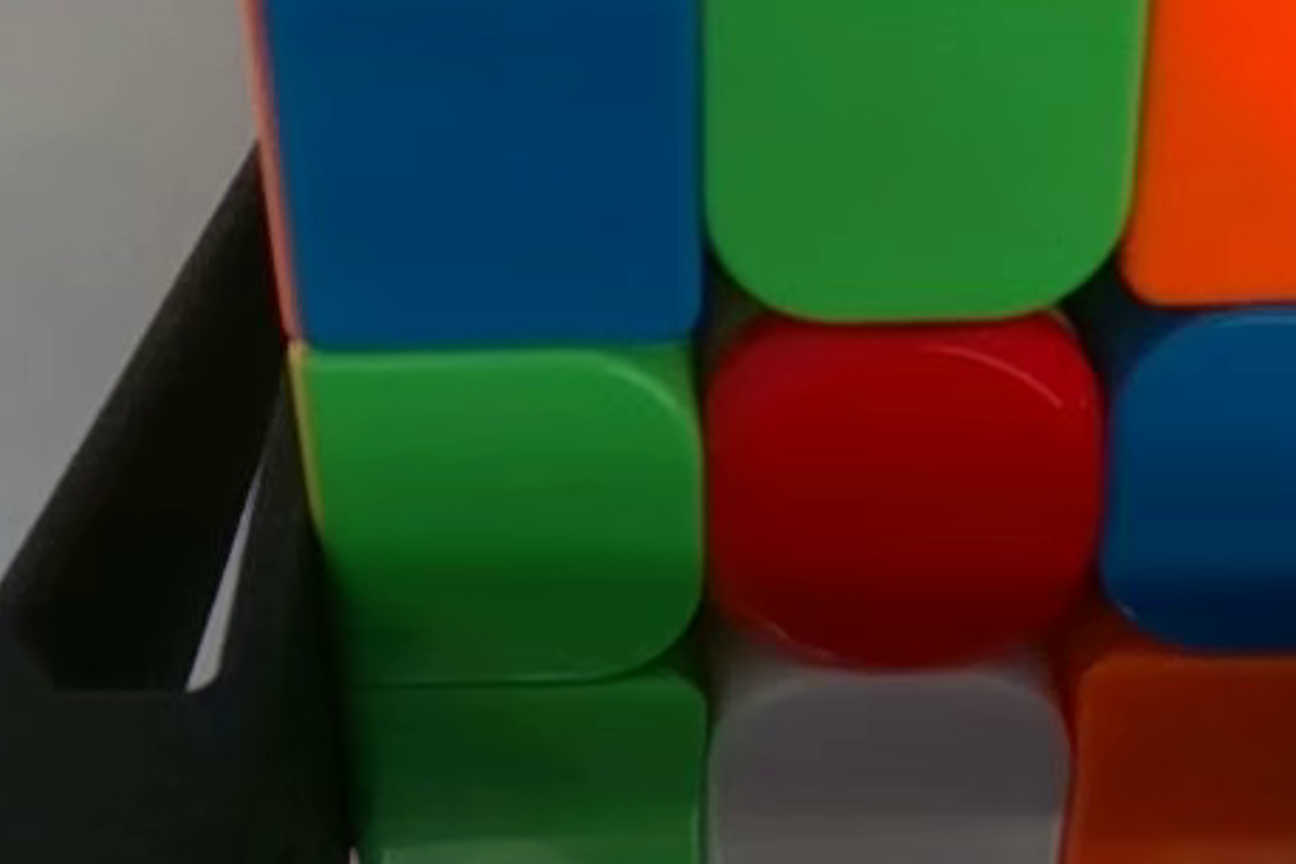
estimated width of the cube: 2 centimeters
